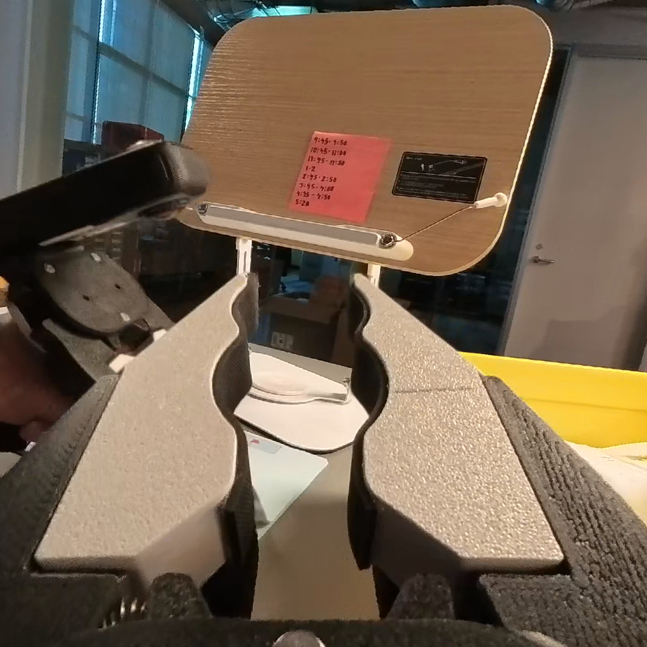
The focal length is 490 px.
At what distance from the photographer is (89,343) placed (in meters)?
0.22

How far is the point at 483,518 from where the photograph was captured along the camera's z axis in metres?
0.07

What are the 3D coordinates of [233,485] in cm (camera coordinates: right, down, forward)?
(-1.4, 2.4, 7.3)

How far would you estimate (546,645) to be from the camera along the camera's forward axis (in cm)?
5.6

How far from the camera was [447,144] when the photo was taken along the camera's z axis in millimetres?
411

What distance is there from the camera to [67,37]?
10.943ft

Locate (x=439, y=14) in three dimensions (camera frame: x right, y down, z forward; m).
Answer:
(0.100, -0.271, 0.436)

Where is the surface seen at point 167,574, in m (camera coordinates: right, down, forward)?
(-0.021, 0.034, 0.065)

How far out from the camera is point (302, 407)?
455 millimetres

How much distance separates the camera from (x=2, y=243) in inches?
8.70

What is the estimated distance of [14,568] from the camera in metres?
0.06

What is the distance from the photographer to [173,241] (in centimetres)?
453.7
